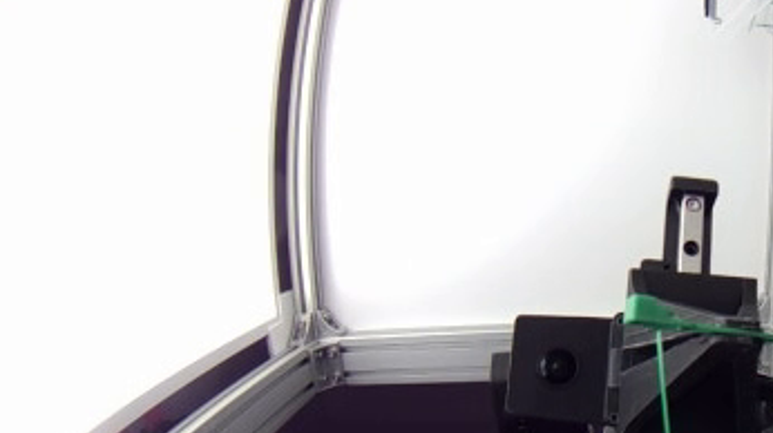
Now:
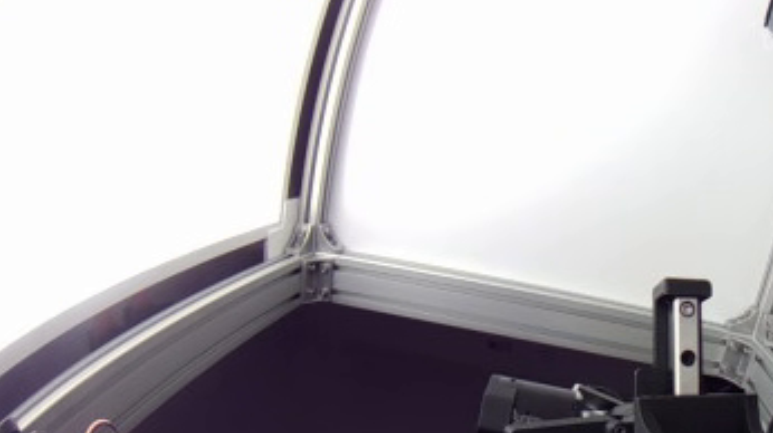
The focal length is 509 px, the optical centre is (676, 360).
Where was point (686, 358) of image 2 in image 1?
moved
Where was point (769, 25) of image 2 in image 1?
[710, 13]
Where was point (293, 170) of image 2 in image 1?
[280, 262]
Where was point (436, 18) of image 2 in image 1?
[386, 85]
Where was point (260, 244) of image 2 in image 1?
[263, 341]
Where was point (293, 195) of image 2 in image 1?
[285, 287]
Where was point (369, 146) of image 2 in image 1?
[349, 224]
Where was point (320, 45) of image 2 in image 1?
[278, 136]
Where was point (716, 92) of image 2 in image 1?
[675, 93]
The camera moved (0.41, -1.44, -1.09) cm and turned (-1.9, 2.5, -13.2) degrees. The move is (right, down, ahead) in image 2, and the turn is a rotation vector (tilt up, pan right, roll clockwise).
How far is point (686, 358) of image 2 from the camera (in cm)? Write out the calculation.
Same point in image 1: it moved, so can't triangulate
Depth ≈ 20.8 cm
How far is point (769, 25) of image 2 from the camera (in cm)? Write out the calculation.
Same point in image 1: (710, 13)
Lens distortion: too large to triangulate
Depth ≈ 53.8 cm
